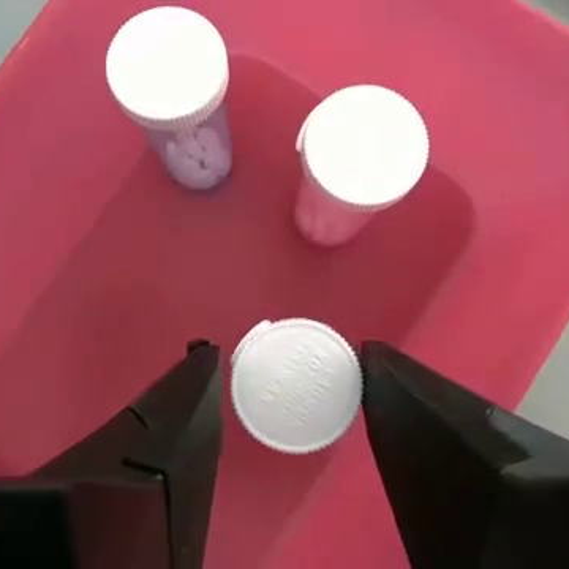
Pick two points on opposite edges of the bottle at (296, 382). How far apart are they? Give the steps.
Real size ≈ 2.8 cm
Endpoints: (296, 318), (296, 454)
Size in the image = 454 − 318 = 136 px
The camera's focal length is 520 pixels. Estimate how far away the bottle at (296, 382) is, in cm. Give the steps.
Distance from the camera = focal length × real size ÷ size in the image = 520 × 2.8 ÷ 136 = 10.7 cm
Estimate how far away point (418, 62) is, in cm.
18.2
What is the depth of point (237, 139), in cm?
18.2
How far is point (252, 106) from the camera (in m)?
0.18
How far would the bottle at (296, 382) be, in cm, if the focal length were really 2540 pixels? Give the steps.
Distance from the camera = focal length × real size ÷ size in the image = 2540 × 2.8 ÷ 136 = 52.3 cm
